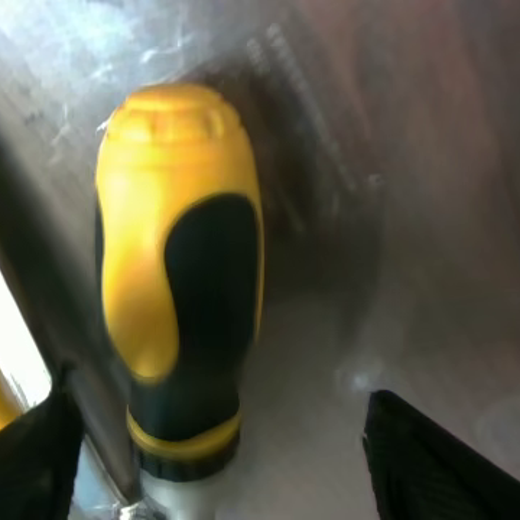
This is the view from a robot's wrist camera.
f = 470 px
[request] distance from camera to the yellow-and-black screwdriver handle at pixel (x=176, y=185)?
[reply] Close to 7.4 cm.
[request] open gripper how much for the yellow-and-black screwdriver handle at pixel (x=176, y=185)?
[reply] It's about 2.9 cm across.
[request] how long the yellow-and-black screwdriver handle at pixel (x=176, y=185) is?
[reply] I make the yellow-and-black screwdriver handle at pixel (x=176, y=185) about 7.6 cm.
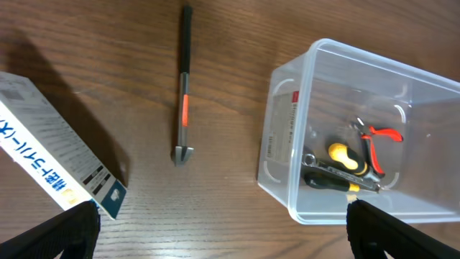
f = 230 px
[request] distance from camera to the box at pixel (x=40, y=141)?
[reply] Close to 16.9 cm.
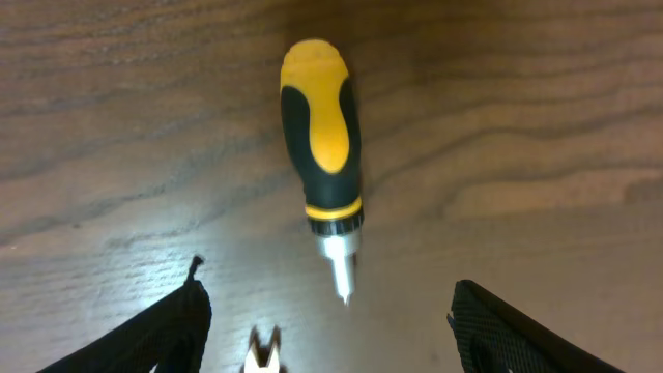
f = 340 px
[request] distance from camera to the yellow-and-black screwdriver at pixel (x=318, y=109)?
[reply] Close to 11.9 cm.
